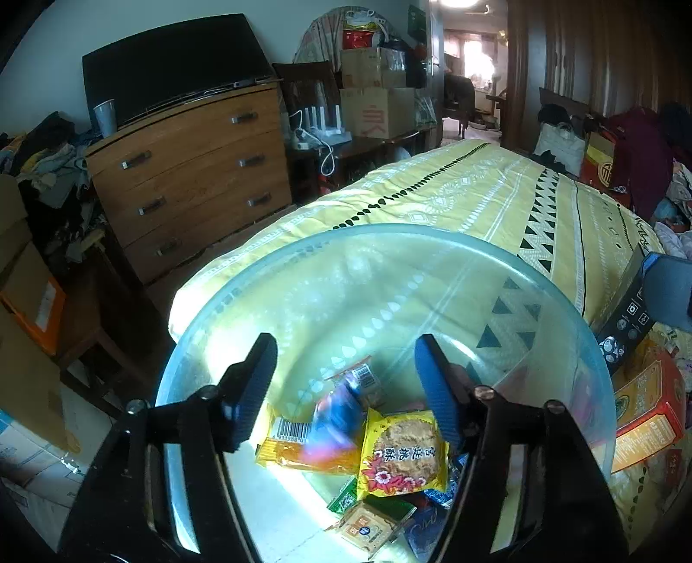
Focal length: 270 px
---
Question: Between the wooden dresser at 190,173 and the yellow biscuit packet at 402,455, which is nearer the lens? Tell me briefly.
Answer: The nearer one is the yellow biscuit packet.

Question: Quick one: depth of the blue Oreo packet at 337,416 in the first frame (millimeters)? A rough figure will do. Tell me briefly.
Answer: It's roughly 192 millimetres from the lens.

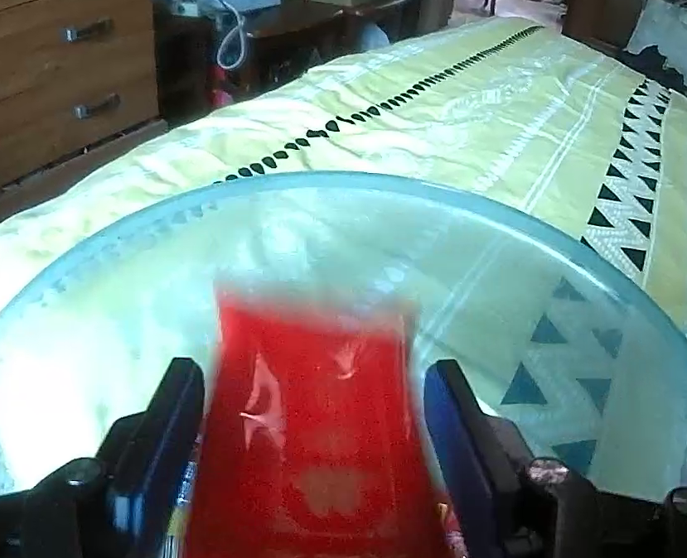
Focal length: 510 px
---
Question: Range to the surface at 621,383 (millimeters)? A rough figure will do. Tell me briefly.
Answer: Somewhere near 230 millimetres.

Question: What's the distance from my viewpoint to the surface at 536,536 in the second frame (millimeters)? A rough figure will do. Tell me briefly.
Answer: It's 68 millimetres away.

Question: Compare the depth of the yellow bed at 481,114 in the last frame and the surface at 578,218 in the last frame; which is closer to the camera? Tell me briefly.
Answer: The closer one is the surface at 578,218 in the last frame.

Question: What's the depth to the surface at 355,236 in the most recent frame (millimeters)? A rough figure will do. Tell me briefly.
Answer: About 267 millimetres from the camera.

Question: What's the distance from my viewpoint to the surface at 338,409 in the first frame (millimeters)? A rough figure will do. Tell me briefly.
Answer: The camera is 197 millimetres from the surface at 338,409 in the first frame.

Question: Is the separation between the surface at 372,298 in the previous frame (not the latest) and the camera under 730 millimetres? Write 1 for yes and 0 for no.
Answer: 1

